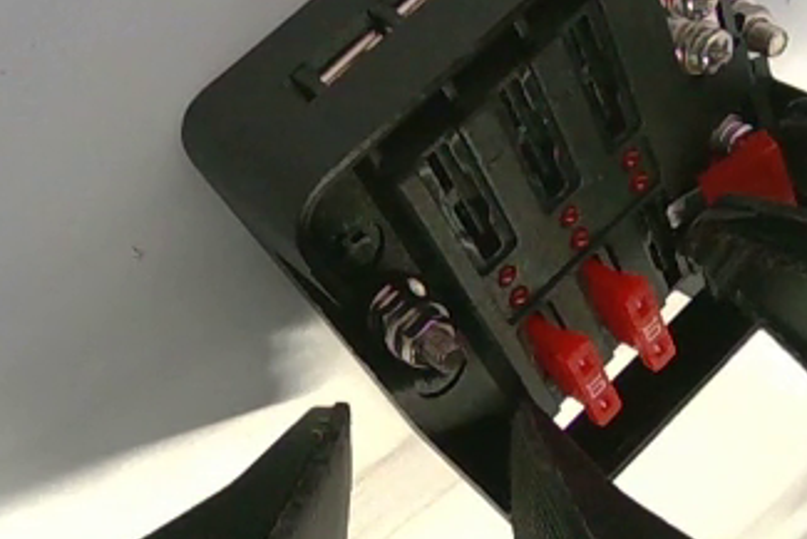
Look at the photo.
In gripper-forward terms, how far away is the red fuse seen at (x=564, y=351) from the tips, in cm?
Approximately 0.5cm.
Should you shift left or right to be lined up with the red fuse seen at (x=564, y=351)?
Right.
